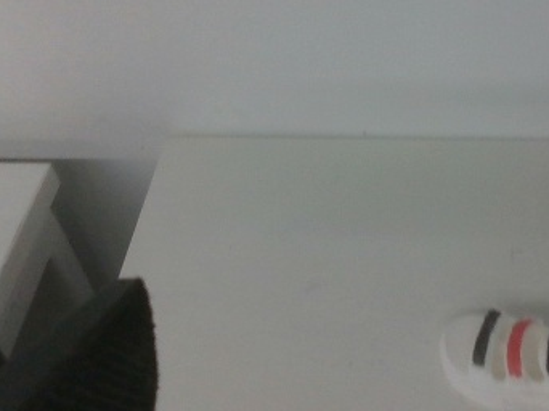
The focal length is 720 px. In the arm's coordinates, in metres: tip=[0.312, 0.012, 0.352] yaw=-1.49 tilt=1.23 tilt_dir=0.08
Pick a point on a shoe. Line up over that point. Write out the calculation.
Shoe: at (519, 352)
Going straight down, the gripper lands: below the image
Offset right in the image ≈ 0.086 m
Offset up in the image ≈ 0.179 m
Image right, in the arm's axes = (cos(yaw), sin(yaw)) = (cos(-1.49), sin(-1.49)) = (0.081, -0.997)
Image up, in the arm's axes = (-sin(yaw), cos(yaw)) = (0.997, 0.081)
Move = offset right × image right + offset up × image up = 0.086 × (0.081, -0.997) + 0.179 × (0.997, 0.081) = (0.185, -0.071) m
Goal = tip + move = (0.312, 0.012) + (0.185, -0.071) = (0.497, -0.059) m
Length of the move = √(0.185² + (-0.071)²) = 0.198 m
Already lined up (within 0.02 m)? 0.198 ≥ 0.02, so no
